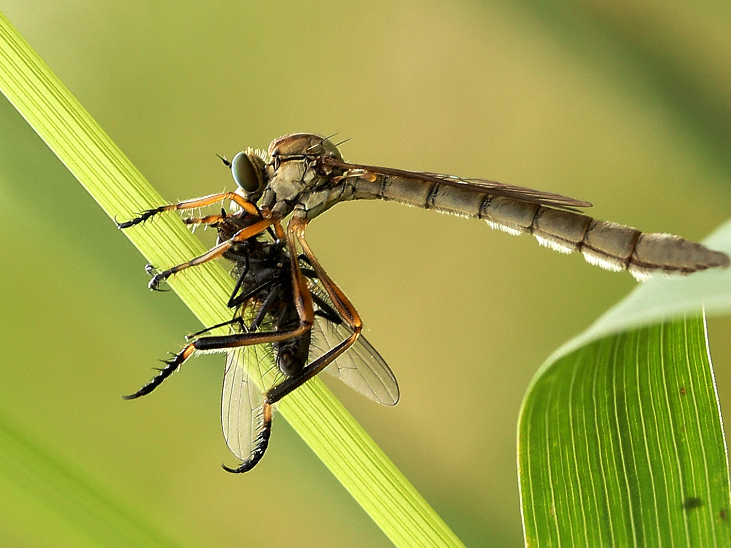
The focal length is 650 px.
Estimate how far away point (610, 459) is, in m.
0.012
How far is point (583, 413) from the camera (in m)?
0.012
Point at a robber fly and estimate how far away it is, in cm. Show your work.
Location: (318, 304)
Edges: (128, 396), (723, 255)
Apparent size = sqrt((723 - 128)**2 + (396 - 255)**2) = 611 px
Physical size ~ 1.8 cm
Depth = focal length * physical size / apparent size = 650 * 1.8 / 611 = 1.9 cm
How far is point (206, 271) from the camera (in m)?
0.015
